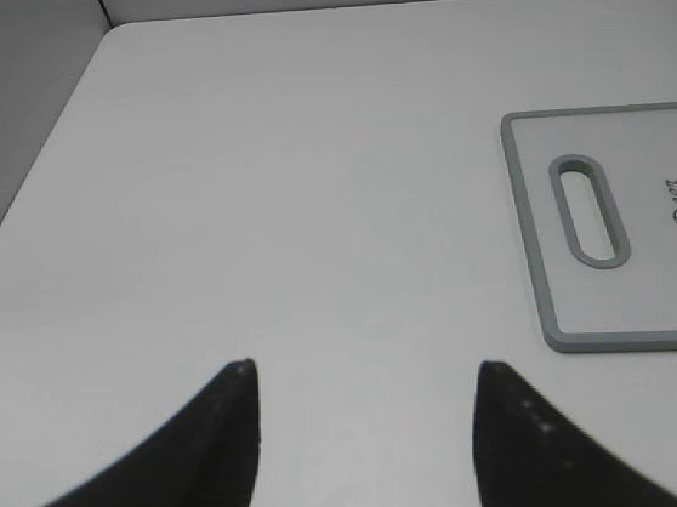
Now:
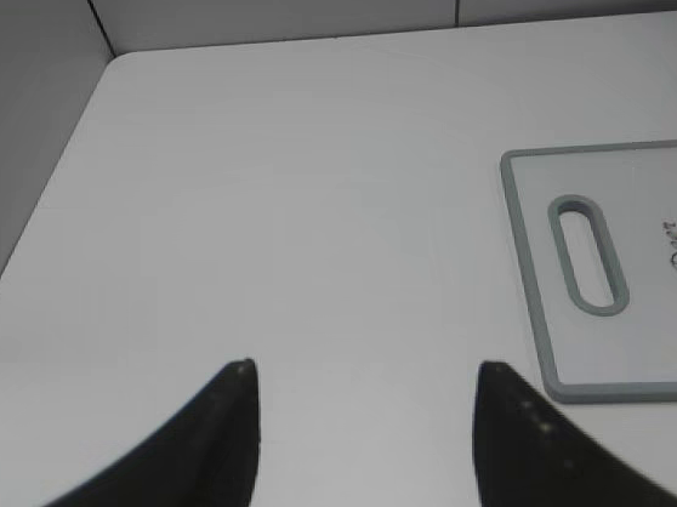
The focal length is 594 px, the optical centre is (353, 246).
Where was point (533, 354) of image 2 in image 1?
[532, 307]
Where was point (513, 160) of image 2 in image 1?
[514, 122]
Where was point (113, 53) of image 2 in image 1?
[110, 24]
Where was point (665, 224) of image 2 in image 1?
[667, 182]
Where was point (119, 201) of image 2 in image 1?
[115, 163]
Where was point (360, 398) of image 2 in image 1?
[357, 349]
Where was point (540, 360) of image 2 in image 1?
[540, 312]
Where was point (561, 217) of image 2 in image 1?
[561, 177]
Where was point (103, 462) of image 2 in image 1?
[95, 411]
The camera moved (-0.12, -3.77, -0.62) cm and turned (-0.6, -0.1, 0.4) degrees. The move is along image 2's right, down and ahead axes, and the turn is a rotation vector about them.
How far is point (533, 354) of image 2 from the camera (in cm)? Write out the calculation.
Match in image 1: (532, 307)
Lens distortion: small
Without the rotation = (532, 307) rotated by (0.6, 0.1, -0.4) degrees = (533, 299)
Shift in y = 299 - 354 = -55 px
Pixels from centre = 299 - 246 = 53 px
Depth = (focal length * move down - pixels from centre * move ahead) / shift = (594 * (-3.77) - 53 * (-0.62)) / (-55) = (-2239.38 - (-32.86)) / (-55) = -2206.52 / (-55) = 40.1 cm
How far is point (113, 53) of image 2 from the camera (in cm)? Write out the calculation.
Match in image 1: (110, 24)
Lens distortion: small
Without the rotation = (110, 24) rotated by (0.6, 0.1, -0.4) degrees = (109, 19)
Shift in y = 19 - 53 = -34 px
Pixels from centre = 19 - 246 = -227 px
Depth = (focal length * move down - pixels from centre * move ahead) / shift = (594 * (-3.77) - (-227) * (-0.62)) / (-34) = (-2239.38 - 140.74) / (-34) = -2380.12 / (-34) = 70.0 cm
